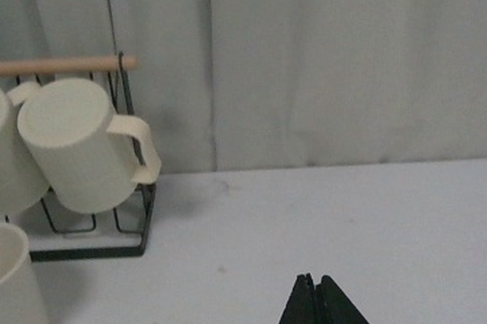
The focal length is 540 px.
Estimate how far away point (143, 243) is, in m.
0.518
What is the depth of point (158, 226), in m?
0.559
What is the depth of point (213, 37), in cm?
53.8
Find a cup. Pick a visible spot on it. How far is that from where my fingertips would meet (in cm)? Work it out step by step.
Where the fingertips would meet: at (291, 285), depth ≈ 10.0 cm
Cup: at (76, 137), depth ≈ 41.7 cm
Ahead = object depth - fingertip depth = 41.7 - 10.0 = 31.7 cm
Right of the fingertips ≈ -14.2 cm
Down from the fingertips ≈ -4.4 cm
Total distance = sqrt(ahead^2 + right^2 + down^2) = sqrt(31.7^2 + (-14.2)^2 + (-4.4)^2) = 35.0 cm
